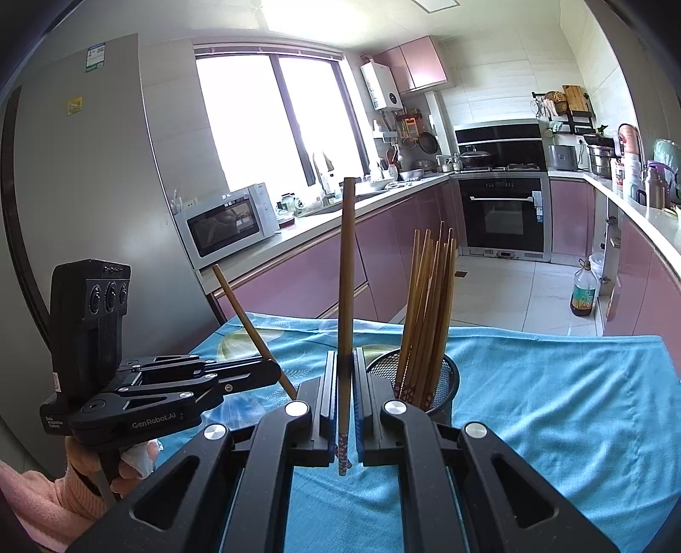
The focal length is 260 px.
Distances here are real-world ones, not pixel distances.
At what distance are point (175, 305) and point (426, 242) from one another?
2.205 ft

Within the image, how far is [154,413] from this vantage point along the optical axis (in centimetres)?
9.6

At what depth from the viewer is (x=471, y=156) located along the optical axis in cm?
190.4

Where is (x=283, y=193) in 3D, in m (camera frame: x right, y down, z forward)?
(-0.406, -0.703, 1.699)

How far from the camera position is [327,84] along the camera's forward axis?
1818mm

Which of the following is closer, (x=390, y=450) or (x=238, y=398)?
(x=390, y=450)

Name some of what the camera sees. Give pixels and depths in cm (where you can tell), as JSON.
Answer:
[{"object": "black mesh cup", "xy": [442, 385]}, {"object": "blue flowered cloth", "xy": [553, 396], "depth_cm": 21.6}, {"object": "fridge", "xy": [85, 170]}, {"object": "microwave", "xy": [230, 221], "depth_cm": 96.3}]

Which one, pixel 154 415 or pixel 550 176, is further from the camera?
pixel 550 176

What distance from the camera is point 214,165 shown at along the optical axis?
1.207 metres

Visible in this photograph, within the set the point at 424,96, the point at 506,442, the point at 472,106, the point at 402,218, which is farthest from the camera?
the point at 424,96

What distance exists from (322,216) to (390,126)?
1.649 meters

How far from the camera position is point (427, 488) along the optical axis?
0.046 m

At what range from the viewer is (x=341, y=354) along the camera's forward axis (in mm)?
113

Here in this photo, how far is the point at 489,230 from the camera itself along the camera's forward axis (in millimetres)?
2021

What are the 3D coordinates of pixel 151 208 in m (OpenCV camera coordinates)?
(-0.506, -0.229, 0.531)

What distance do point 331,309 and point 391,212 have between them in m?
0.685

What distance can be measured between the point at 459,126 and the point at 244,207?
2.311 metres

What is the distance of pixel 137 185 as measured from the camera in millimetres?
485
